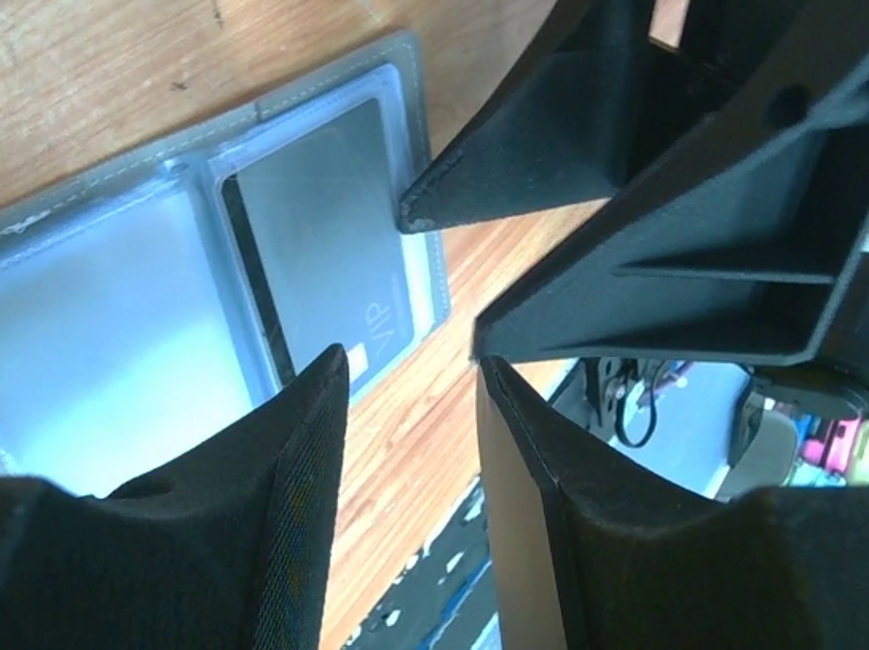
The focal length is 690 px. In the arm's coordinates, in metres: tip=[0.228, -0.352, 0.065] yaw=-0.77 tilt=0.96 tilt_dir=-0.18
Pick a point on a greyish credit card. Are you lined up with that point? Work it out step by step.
Greyish credit card: pixel (311, 195)
Where the gripper would land if lowered vertically: (278, 299)
Error right in the picture ≈ 0.012 m
Error up in the picture ≈ 0.025 m
Picture right, in the arm's axes = (cos(yaw), sin(yaw)) = (cos(-0.77), sin(-0.77)) = (0.718, -0.696)
Picture up, in the arm's axes = (-sin(yaw), cos(yaw)) = (0.696, 0.718)
Move = error right × picture right + error up × picture up = 0.012 × (0.718, -0.696) + 0.025 × (0.696, 0.718) = (0.026, 0.010) m
Target = tip + move = (0.228, -0.352) + (0.026, 0.010) = (0.254, -0.342) m
Length of the move = √(0.026² + 0.010²) = 0.028 m
Lined up (within 0.02 m)? 0.028 ≥ 0.02, so no
